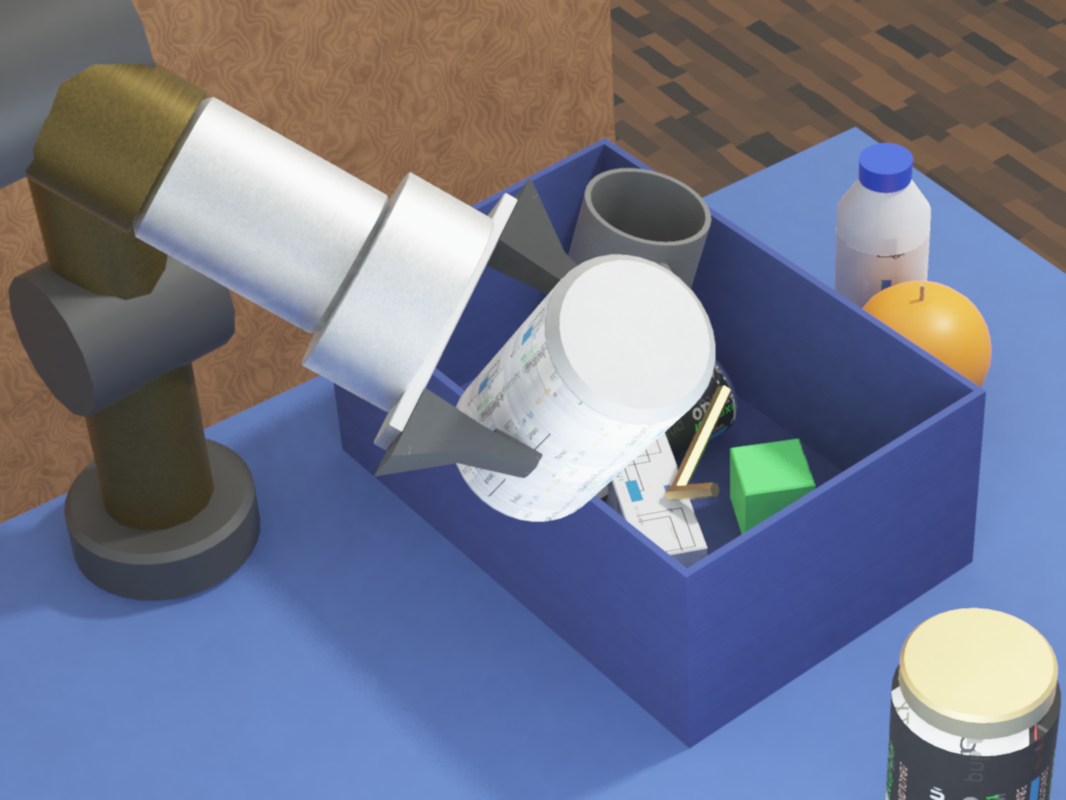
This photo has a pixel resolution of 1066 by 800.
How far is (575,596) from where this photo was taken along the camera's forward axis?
4.368 feet

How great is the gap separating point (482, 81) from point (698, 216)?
1.671 feet

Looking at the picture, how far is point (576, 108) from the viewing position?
1.969 metres

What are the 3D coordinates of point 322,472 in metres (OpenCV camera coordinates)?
(-0.119, 0.041, 1.475)

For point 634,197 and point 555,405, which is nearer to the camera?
point 555,405

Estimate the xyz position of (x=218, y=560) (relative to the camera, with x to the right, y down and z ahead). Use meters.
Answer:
(-0.168, 0.086, 1.397)

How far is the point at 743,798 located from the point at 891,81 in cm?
187.8

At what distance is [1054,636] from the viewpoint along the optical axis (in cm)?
134.9

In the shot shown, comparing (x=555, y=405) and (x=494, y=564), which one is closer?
(x=555, y=405)

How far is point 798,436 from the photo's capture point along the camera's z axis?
146.9 cm

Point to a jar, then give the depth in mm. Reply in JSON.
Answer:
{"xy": [974, 710], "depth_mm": 1132}

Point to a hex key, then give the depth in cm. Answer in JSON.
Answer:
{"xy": [695, 452], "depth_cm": 138.3}

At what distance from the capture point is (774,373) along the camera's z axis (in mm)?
1460

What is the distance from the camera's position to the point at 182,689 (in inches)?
53.29

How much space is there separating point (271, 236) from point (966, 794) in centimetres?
42.3

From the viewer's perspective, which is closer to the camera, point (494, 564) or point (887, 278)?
point (494, 564)

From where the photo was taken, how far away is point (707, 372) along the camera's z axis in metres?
0.950

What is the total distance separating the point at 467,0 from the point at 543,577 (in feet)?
2.051

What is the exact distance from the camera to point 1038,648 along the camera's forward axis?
115.8 cm
